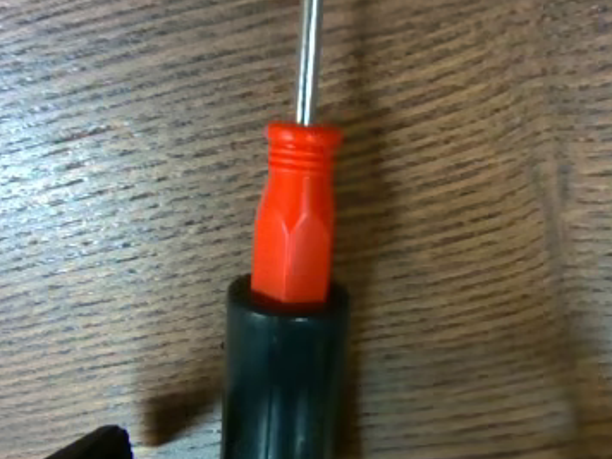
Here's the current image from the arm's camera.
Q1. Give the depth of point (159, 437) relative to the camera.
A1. 10.4cm

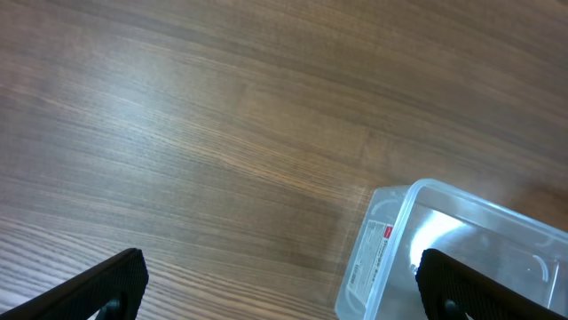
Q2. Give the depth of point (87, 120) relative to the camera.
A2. 31.4cm

